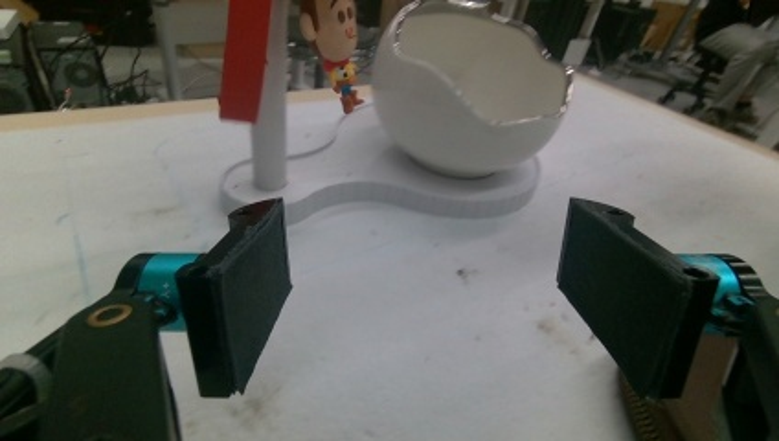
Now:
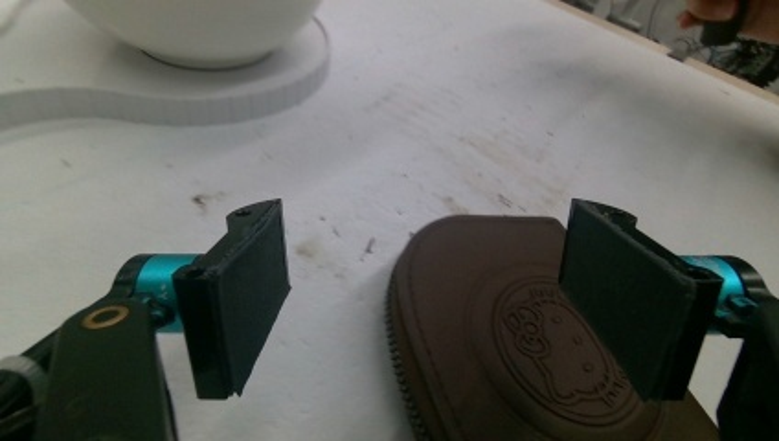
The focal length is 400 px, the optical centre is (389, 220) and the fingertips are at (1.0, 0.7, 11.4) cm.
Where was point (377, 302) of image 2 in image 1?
[609, 380]
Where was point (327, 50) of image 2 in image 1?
[537, 170]
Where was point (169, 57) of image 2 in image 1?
[432, 166]
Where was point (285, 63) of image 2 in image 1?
[509, 179]
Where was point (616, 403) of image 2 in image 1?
out of view
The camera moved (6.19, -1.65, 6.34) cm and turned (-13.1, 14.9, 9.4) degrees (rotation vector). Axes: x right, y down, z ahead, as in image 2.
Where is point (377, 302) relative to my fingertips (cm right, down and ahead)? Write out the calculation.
Match in image 1: (609, 380)
Lens distortion: small
Corrected for the turn = (609, 380) rotated by (13.1, -14.9, -9.4) degrees = (493, 247)
Disparity in x = 493 - 377 = 116 px
Pixels from centre = 493 - 389 = 104 px
Depth = (focal length * move right - pixels from centre * move ahead) / disparity = (400 * 6.19 - 104 * 6.34) / 116 = (2476 - 659.36) / 116 = 1816.64 / 116 = 15.7 cm
Right of the camera = (x - centre x) * depth / focal length = (377 - 389) * 15.7 / 400 = -0.5 cm
Down from the camera = (y - centre y) * depth / focal length = (302 - 220) * 15.7 / 400 = 3.2 cm
From the fingertips = (right, down, depth) - fingertips = (-0.5, 3.2, 15.7) - (1.0, 0.7, 11.4) = (-1.5, 2.5, 4.3) cm
Between the fingers? no
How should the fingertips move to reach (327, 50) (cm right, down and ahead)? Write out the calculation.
Match in image 1: (537, 170)
Lens distortion: small
Corrected for the turn = (537, 170) rotated by (13.1, -14.9, -9.4) degrees = (415, 63)
Disparity in x = 415 - 327 = 88 px
Pixels from centre = 415 - 389 = 26 px
Depth = (focal length * move right - pixels from centre * move ahead) / disparity = (400 * 6.19 - 26 * 6.34) / 88 = (2476 - 164.84) / 88 = 2311.16 / 88 = 26.3 cm
Right of the camera = (x - centre x) * depth / focal length = (327 - 389) * 26.3 / 400 = -4.1 cm
Down from the camera = (y - centre y) * depth / focal length = (50 - 220) * 26.3 / 400 = -11.2 cm
From the fingertips = (right, down, depth) - fingertips = (-4.1, -11.2, 26.3) - (1.0, 0.7, 11.4) = (-5.1, -11.9, 14.9) cm
Between the fingers? no
